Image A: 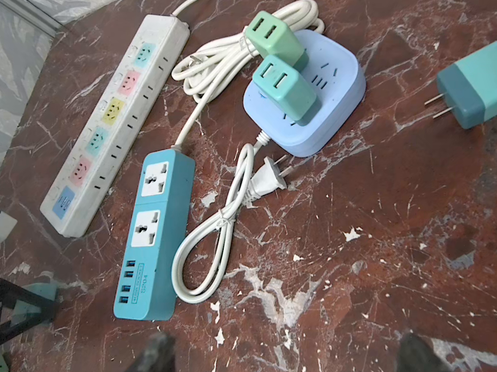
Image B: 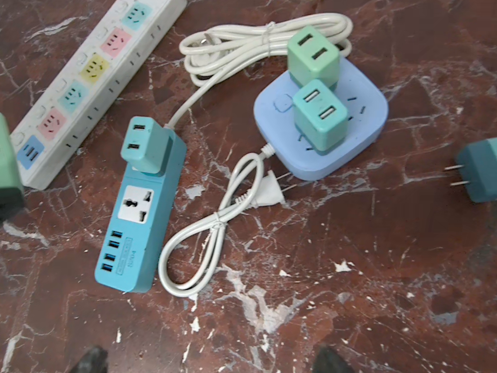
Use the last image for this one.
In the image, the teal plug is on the left.
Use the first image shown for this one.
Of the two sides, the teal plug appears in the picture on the right.
